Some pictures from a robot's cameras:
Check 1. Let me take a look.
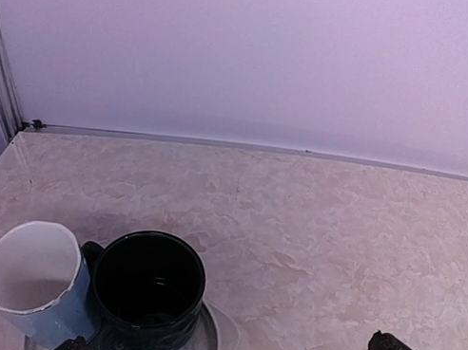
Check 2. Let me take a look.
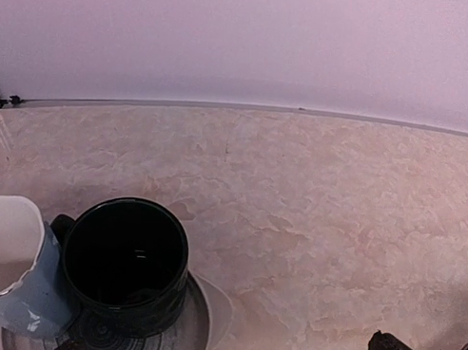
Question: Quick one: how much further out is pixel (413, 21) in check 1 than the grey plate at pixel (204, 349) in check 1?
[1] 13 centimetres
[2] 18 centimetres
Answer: 1

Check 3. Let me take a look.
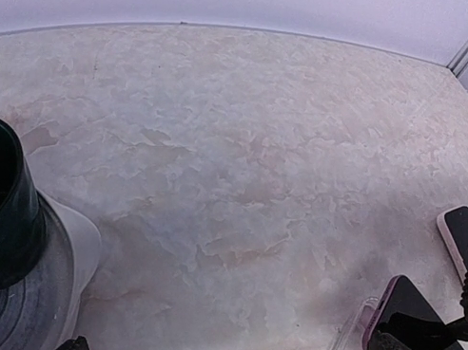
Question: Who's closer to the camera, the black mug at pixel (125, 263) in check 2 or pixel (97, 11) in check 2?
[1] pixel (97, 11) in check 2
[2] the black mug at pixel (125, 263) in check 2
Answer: 2

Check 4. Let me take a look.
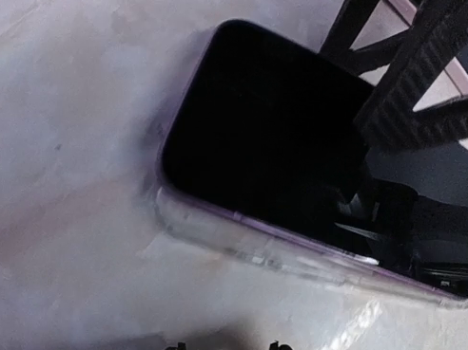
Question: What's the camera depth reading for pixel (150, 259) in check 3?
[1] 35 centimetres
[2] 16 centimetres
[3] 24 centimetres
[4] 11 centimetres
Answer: 3

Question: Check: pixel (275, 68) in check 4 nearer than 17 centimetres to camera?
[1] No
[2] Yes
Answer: 2

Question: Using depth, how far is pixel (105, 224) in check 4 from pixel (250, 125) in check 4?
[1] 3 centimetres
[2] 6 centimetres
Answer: 2

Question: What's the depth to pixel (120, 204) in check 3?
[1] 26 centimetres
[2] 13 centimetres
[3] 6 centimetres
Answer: 1

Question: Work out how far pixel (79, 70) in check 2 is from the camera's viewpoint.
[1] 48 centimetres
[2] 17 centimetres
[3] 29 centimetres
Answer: 1

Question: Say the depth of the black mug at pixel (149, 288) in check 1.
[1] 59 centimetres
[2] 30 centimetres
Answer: 2

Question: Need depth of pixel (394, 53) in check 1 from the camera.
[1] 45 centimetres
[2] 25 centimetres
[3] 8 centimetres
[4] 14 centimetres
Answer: 1

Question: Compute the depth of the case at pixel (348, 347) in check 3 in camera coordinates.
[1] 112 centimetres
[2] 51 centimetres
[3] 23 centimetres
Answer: 3

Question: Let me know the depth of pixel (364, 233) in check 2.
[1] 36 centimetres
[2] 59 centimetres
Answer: 1

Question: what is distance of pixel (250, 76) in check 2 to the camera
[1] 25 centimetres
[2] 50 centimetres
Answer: 2

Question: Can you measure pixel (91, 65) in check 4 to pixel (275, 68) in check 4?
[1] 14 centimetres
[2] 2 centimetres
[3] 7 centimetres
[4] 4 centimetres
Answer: 3

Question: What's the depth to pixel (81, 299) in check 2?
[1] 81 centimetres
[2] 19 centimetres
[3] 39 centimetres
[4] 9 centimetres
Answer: 2

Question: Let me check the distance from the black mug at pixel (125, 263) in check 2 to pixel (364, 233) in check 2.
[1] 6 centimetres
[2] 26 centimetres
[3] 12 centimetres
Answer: 2

